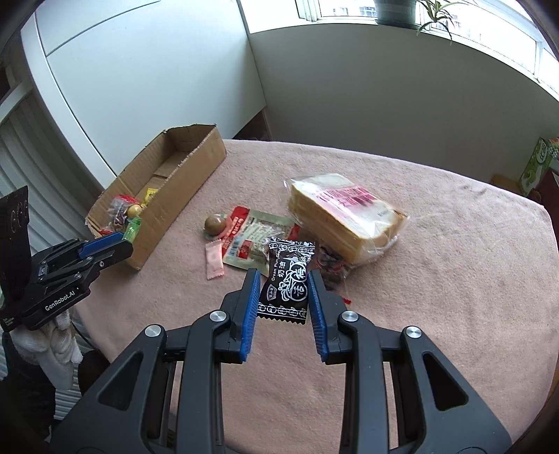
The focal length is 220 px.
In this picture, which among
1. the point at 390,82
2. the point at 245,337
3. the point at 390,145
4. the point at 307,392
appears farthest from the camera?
the point at 390,145

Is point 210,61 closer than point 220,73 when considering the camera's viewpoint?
Yes

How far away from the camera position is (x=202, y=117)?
53.8 cm

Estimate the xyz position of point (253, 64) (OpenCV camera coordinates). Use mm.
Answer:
(-99, -579, 640)

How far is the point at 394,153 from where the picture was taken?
0.714m

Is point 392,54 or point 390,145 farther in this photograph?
point 390,145

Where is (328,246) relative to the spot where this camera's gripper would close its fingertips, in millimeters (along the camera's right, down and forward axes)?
(43, -13, 65)

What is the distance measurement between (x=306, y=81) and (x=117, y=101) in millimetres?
600

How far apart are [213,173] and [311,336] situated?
0.296 meters

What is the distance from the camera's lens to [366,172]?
0.283 metres

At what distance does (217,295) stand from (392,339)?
19.1cm

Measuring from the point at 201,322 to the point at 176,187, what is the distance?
0.846 feet

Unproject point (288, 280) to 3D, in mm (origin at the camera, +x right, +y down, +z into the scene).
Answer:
(4, 33, 116)

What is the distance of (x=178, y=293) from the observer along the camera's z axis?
0.742 ft

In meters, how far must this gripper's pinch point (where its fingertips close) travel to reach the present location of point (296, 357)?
0.094

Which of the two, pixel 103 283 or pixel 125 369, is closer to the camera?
pixel 125 369

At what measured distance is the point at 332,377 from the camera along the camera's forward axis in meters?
0.147

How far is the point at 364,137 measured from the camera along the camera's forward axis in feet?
2.379

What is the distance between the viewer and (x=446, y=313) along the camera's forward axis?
15.2 centimetres

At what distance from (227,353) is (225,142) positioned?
0.407 m

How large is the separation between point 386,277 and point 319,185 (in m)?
0.116

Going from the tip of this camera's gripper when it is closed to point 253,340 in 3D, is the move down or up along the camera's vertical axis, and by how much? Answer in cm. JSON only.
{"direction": "down", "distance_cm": 7.8}

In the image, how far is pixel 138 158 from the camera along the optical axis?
1.161 ft

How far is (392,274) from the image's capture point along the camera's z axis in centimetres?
19.4

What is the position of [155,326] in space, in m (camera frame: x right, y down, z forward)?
(-0.048, 0.041, 0.066)

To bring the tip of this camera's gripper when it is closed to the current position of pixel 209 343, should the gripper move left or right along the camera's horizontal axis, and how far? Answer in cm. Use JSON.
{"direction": "left", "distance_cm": 2.5}

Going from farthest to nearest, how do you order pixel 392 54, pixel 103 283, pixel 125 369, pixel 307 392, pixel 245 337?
pixel 392 54 > pixel 103 283 > pixel 307 392 > pixel 245 337 > pixel 125 369
